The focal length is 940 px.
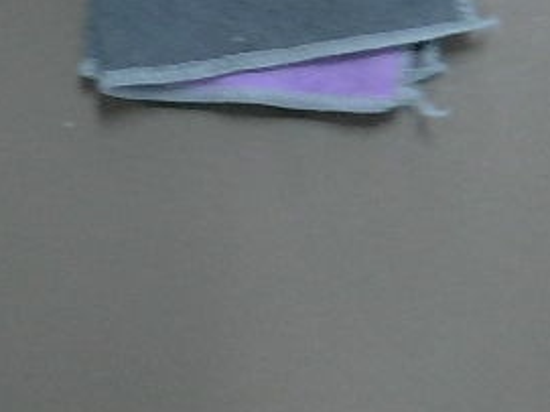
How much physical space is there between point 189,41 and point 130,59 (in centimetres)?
2.1

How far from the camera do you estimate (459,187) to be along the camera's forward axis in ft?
1.072

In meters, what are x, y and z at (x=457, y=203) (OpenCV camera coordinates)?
(0.063, -0.001, 0.326)

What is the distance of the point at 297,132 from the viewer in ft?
1.080

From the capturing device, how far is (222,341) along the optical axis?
12.64 inches

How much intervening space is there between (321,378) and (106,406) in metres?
0.074

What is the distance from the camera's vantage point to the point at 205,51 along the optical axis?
12.75 inches

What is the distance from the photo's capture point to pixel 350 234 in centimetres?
32.5

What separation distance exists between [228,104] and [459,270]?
0.099 m

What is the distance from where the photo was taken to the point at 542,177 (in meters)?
0.327

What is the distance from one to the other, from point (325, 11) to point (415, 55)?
1.36 inches

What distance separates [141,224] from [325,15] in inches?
3.80

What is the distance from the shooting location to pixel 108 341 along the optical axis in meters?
0.321

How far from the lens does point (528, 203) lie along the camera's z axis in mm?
326

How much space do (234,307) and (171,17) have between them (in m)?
0.103

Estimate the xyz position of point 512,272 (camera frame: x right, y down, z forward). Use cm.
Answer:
(8.1, 2.3, 32.3)

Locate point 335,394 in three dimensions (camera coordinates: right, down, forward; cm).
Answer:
(2.1, 6.4, 31.9)

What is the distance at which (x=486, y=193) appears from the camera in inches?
12.85
